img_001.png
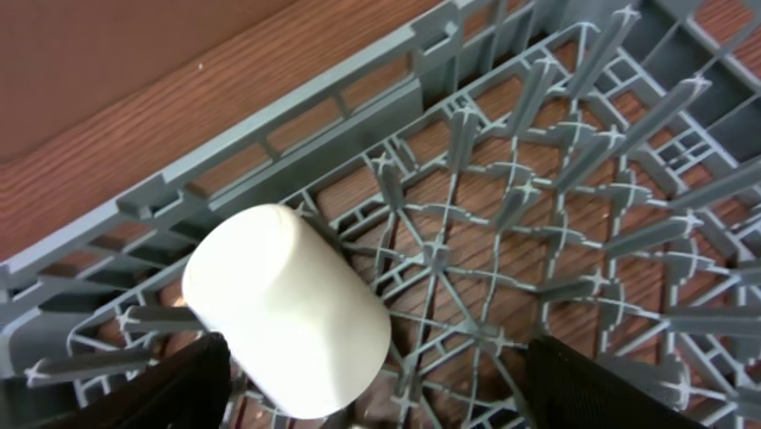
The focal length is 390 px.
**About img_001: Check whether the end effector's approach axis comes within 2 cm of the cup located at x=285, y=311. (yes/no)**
no

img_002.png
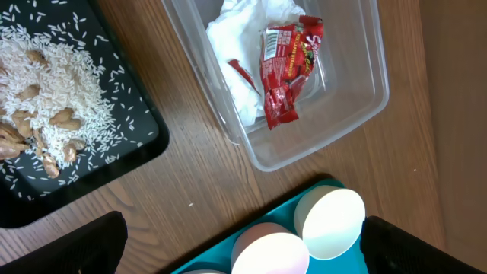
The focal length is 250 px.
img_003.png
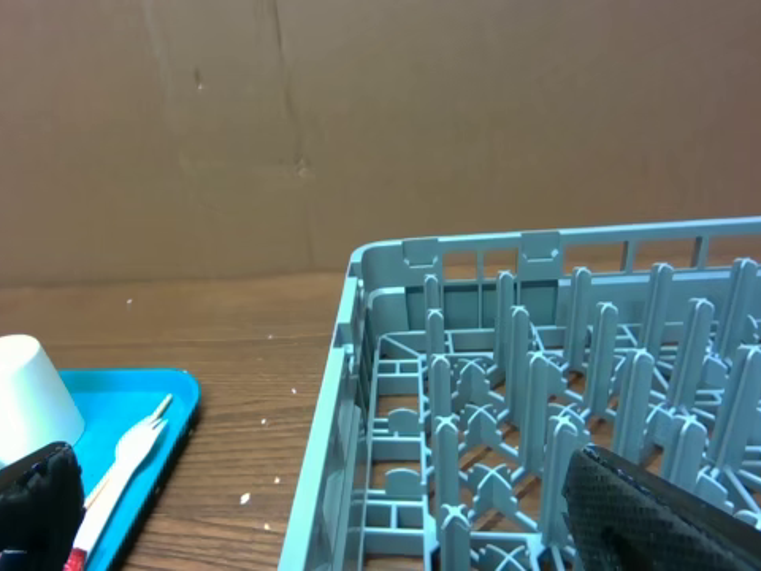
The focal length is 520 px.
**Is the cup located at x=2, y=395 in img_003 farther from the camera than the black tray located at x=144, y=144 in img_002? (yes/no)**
yes

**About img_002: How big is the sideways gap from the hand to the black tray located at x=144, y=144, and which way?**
12.1 cm left

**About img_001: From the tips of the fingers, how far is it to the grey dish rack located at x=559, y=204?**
around 21.7 cm

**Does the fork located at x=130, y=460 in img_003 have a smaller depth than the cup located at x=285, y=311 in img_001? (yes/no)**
no

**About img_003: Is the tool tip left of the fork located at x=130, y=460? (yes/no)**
no

